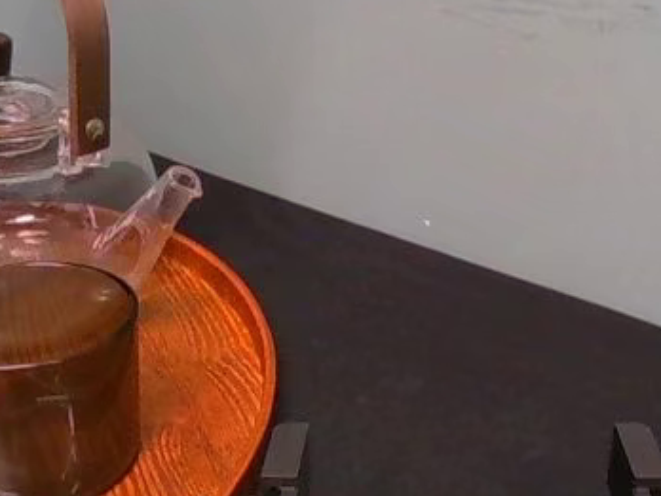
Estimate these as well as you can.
Input: Do you have the spout in sight?
Output: yep
Input: Work out how far the surface at 67,128 is from the camera's viewpoint. Report lengths in mm. Just the number.
Output: 320
Input: which one closer to camera, the surface at 270,240 or the surface at 118,320?
Output: surface at 118,320
